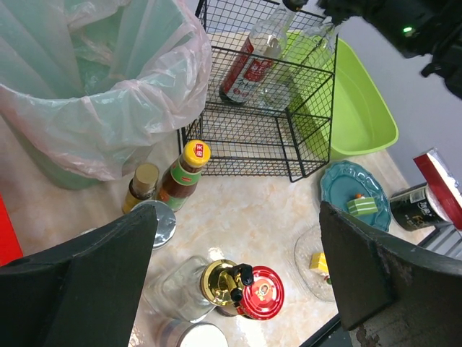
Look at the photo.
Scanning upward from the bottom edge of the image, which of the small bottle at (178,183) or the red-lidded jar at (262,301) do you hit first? the red-lidded jar
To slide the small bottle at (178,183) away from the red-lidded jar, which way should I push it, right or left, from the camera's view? left
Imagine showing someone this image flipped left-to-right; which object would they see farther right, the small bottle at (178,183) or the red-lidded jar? the small bottle
